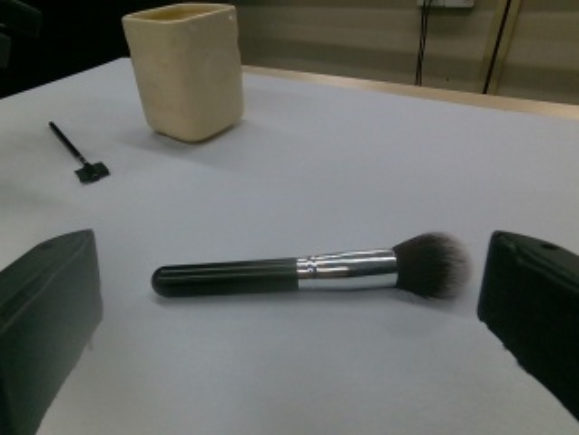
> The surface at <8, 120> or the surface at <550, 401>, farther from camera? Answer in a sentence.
In terms of distance to the camera, between the surface at <8, 120> and the surface at <550, 401> the larger belongs to the surface at <8, 120>.
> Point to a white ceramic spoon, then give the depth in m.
This photo doesn't show any white ceramic spoon.
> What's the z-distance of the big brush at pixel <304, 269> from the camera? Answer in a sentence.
Relative to the camera, the big brush at pixel <304, 269> sits at a depth of 0.206 m.
